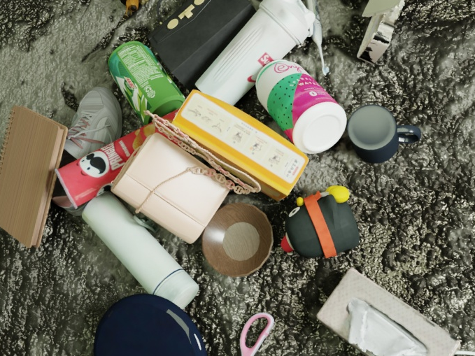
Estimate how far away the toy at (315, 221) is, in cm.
95.0
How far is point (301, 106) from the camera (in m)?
0.948
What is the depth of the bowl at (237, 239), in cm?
101.2
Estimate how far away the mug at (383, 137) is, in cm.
97.0
